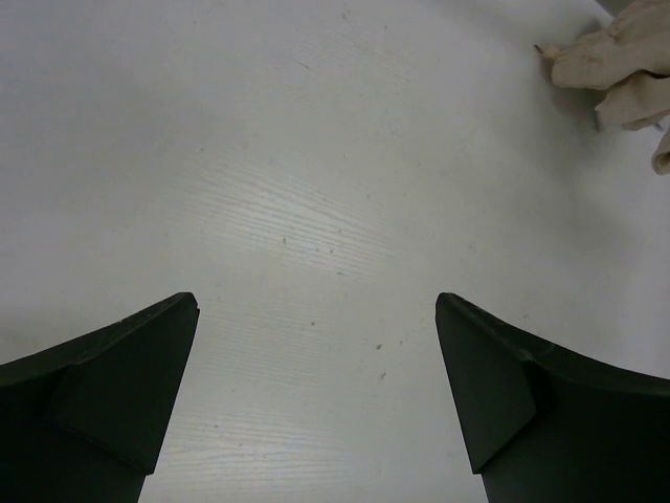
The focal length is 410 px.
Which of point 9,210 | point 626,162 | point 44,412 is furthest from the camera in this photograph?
point 626,162

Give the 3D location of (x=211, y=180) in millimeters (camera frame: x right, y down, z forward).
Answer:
(-94, -57, 304)

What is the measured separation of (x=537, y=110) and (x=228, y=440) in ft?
1.552

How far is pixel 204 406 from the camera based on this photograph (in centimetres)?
30.1

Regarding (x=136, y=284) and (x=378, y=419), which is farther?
(x=378, y=419)

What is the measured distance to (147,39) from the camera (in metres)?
0.284

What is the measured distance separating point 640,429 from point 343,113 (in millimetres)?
338

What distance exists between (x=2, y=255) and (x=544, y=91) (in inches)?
21.38

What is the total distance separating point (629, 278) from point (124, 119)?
0.634 meters

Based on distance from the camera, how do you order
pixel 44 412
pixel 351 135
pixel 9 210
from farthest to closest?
pixel 351 135
pixel 9 210
pixel 44 412

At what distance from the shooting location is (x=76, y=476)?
0.262 ft

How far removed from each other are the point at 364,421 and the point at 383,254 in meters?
0.151

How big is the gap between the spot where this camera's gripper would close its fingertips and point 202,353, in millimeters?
186

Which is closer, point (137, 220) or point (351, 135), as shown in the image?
point (137, 220)

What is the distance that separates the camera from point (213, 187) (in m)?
0.305

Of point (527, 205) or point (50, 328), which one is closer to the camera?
point (50, 328)

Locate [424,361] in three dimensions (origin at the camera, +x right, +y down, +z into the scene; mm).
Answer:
(84, 100, 396)

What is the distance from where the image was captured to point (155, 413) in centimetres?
11.5

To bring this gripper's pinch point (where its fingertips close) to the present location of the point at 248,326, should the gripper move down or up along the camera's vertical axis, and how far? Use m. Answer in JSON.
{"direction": "down", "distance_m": 0.037}

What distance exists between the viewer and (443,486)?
407 millimetres

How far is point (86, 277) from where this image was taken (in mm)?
267

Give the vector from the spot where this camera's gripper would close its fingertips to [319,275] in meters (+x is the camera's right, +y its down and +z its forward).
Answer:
(-0.009, -0.001, 0.195)

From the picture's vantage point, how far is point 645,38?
0.415 meters

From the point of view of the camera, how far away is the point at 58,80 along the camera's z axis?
0.260 metres

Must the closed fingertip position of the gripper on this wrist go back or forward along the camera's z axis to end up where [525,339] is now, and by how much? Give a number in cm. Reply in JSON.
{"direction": "back", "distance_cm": 5.1}

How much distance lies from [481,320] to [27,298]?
27.1cm

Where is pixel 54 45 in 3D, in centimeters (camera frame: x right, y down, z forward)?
(-18.1, -13.5, 25.9)
